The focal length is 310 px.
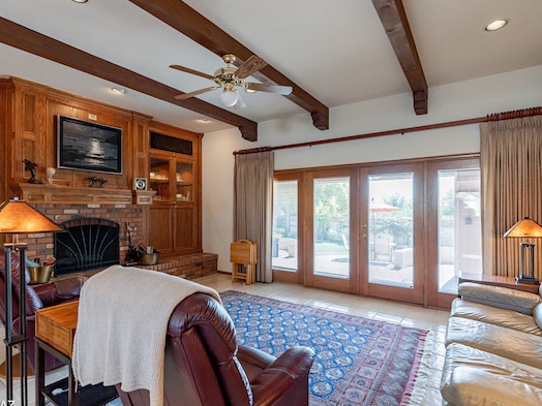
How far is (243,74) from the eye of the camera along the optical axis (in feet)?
8.67

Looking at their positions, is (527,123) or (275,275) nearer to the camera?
(527,123)

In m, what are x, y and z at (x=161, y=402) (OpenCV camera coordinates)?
(-0.38, 0.69, 1.03)

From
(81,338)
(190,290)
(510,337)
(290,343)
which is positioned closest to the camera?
(190,290)

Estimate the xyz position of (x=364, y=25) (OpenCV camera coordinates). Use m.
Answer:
(0.82, -1.57, 2.77)

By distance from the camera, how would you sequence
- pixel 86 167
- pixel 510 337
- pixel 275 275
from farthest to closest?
1. pixel 275 275
2. pixel 86 167
3. pixel 510 337

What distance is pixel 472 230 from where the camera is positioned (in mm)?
3972

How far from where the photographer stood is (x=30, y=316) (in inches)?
85.2

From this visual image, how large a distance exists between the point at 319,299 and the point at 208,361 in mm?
3693

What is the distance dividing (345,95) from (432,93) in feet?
3.65

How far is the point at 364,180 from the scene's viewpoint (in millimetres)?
4669

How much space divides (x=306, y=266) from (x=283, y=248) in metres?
0.53

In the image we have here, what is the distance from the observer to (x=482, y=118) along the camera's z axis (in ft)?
12.7

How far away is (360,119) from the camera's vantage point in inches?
186

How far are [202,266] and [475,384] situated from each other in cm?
500

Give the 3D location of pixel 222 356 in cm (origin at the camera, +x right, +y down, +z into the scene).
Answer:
(-17, 53, 105)

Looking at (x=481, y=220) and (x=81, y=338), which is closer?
(x=81, y=338)

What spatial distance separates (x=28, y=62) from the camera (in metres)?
3.17

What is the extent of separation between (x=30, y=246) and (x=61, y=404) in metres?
2.79

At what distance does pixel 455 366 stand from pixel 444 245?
2697 millimetres

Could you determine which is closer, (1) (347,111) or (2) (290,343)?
(2) (290,343)

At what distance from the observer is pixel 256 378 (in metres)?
1.37

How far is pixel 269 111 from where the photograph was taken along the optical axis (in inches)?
199
